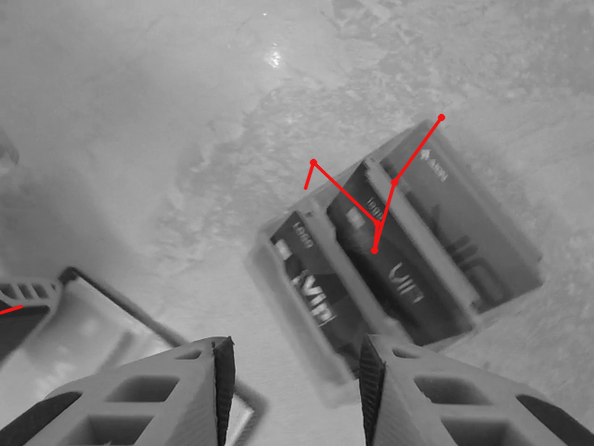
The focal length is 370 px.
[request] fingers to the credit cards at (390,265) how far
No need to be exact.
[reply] 10 cm
